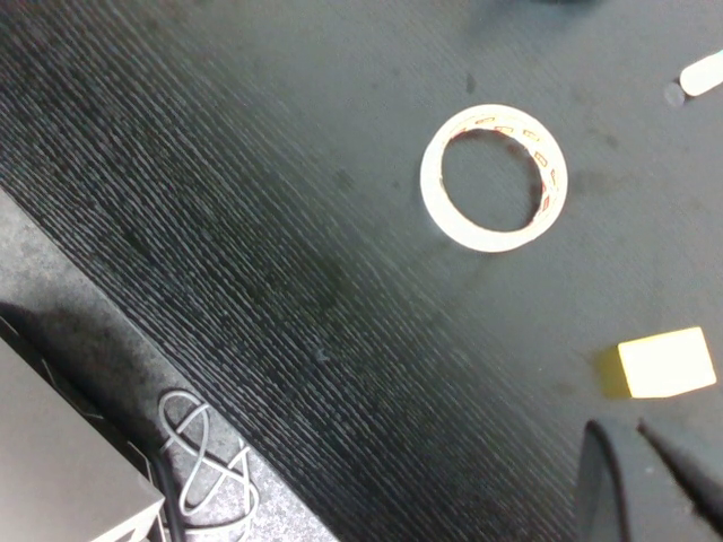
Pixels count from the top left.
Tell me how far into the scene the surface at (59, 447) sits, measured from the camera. 0.824 m
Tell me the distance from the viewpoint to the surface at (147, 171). 0.422 m
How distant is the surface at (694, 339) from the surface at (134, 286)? 0.352 m
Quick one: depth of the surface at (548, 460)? 0.444 m
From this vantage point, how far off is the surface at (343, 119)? 0.455 m
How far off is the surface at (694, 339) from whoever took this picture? 0.441 m
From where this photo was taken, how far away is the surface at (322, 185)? 0.443 m
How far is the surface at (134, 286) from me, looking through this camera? 0.407 m
